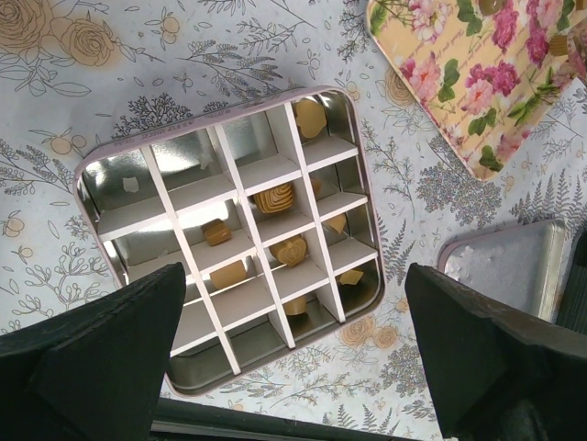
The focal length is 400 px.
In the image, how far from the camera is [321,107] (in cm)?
28.9

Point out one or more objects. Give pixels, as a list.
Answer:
- divided tin [95,174]

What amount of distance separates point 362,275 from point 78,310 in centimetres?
26.7

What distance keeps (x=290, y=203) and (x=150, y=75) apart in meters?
0.13

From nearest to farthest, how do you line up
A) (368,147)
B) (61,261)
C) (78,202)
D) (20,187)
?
(78,202) → (20,187) → (61,261) → (368,147)

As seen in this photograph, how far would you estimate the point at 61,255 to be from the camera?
276mm

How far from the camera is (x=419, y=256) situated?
40.0 centimetres

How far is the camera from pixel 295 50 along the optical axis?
0.969ft

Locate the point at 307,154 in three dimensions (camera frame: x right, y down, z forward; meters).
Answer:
(0.010, -0.047, 0.283)

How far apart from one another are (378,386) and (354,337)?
8.0 centimetres

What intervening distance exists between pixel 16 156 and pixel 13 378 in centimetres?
23.8

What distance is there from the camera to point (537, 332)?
0.260 feet

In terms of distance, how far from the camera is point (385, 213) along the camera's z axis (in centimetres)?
36.9

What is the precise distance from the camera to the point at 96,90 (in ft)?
0.84

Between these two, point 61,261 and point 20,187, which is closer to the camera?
point 20,187

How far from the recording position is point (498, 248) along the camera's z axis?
1.449ft

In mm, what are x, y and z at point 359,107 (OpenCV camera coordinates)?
(55, -94, 328)

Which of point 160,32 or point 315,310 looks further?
point 315,310
